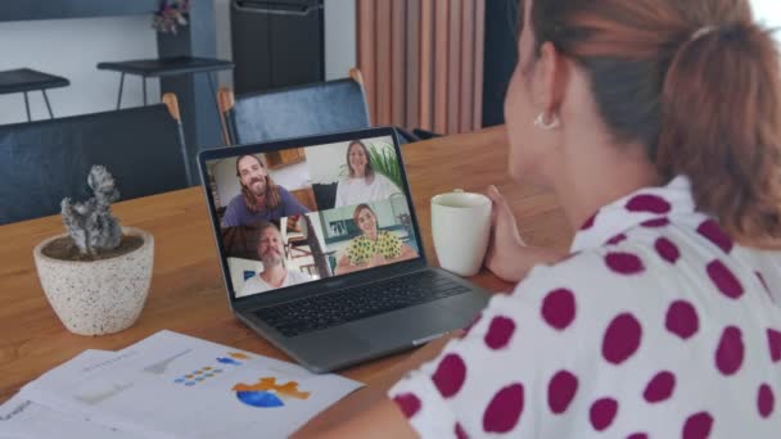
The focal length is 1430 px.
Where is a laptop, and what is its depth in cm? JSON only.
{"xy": [329, 248], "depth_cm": 187.3}
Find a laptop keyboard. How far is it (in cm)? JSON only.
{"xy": [357, 302], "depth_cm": 182.0}
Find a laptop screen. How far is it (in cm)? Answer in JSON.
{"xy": [310, 212], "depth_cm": 186.5}
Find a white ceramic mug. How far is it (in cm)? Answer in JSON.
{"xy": [461, 230], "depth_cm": 192.4}
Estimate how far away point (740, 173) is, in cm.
135.6
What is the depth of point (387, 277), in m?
1.90
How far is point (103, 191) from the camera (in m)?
1.73
